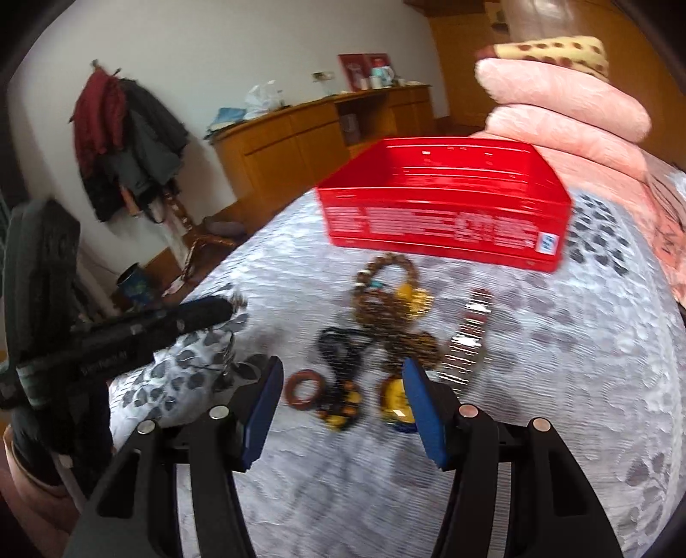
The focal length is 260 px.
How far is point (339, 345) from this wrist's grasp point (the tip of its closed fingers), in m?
0.047

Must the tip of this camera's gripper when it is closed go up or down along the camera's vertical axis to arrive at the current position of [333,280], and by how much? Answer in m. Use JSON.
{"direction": "up", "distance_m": 0.048}

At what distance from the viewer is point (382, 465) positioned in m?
0.119

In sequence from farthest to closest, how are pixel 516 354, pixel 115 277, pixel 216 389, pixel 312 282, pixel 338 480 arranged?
pixel 115 277 → pixel 312 282 → pixel 216 389 → pixel 516 354 → pixel 338 480

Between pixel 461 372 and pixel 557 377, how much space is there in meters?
0.071

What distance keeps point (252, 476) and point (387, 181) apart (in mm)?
412

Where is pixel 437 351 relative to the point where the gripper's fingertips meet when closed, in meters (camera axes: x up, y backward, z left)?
(0.000, -0.026, -0.058)

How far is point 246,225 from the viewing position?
1.705 meters

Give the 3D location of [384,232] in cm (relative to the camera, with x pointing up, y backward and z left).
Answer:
(5.7, -24.2, -4.0)

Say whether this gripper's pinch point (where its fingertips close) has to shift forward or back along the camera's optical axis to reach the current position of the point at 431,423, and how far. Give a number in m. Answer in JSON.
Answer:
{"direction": "back", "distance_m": 0.056}

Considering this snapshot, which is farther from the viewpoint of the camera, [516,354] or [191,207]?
[191,207]

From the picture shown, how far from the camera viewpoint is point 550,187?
0.647ft

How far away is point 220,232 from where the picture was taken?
1.486 metres

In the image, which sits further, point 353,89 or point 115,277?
point 353,89

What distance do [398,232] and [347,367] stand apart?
5.29 inches

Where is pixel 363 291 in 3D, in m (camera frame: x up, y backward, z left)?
(0.001, -0.212, -0.017)

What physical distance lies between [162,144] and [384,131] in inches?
69.72

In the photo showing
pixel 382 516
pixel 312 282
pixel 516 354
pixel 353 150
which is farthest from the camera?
pixel 353 150

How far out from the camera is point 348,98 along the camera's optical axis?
151.8 cm

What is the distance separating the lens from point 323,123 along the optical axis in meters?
1.516

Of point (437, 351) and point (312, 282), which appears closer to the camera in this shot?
point (437, 351)

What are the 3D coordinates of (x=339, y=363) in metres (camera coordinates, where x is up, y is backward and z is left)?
(-0.045, -0.164, 0.002)

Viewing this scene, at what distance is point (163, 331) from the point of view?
4.34 inches

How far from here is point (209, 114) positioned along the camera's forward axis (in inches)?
52.66

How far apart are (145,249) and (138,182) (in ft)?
1.926

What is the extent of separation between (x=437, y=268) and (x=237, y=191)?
1791 millimetres

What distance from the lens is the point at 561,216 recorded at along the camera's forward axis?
0.144m
